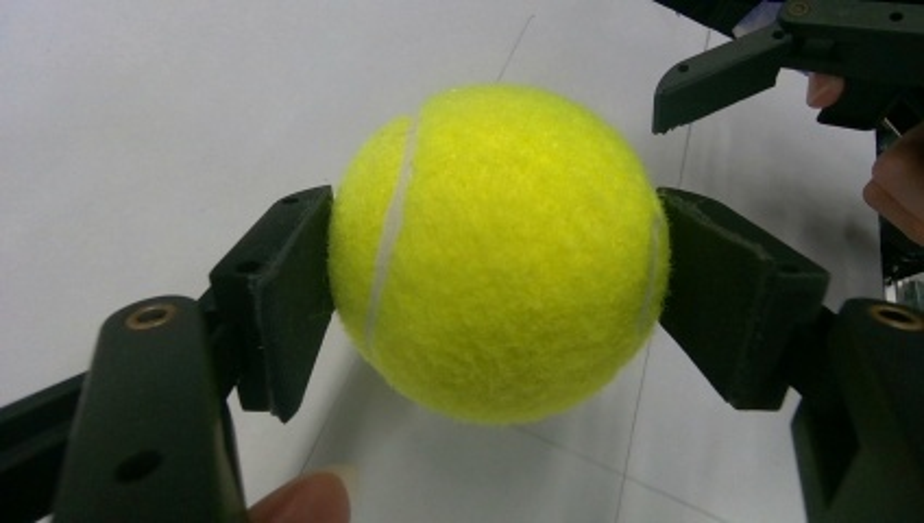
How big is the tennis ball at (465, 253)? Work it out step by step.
Physical span ≈ 6.0 cm
Endpoints: (330, 253), (667, 253)
Span in the image = 667 - 330 = 337 px
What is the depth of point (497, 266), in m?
0.071
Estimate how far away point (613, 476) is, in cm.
15.1
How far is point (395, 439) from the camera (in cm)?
13.8
